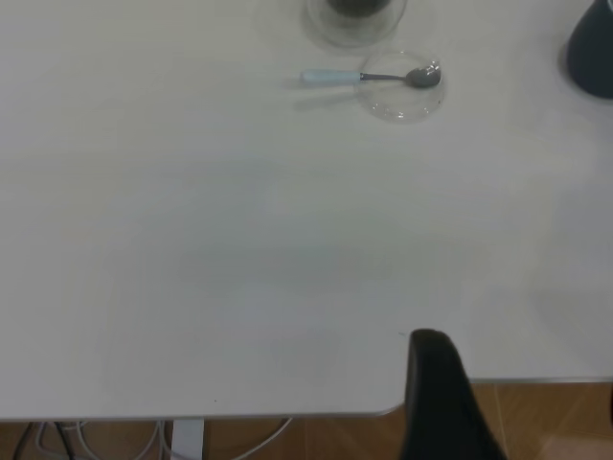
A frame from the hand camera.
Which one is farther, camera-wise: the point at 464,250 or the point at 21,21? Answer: The point at 21,21.
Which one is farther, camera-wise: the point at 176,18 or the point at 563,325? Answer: The point at 176,18.
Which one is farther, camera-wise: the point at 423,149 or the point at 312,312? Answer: The point at 423,149.
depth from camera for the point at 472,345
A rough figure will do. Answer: Approximately 46 cm.
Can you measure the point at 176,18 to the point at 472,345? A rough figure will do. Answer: Approximately 43 cm.
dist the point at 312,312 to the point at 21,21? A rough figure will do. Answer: Approximately 42 cm.
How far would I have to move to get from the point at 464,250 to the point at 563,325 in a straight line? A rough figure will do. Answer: Approximately 10 cm.
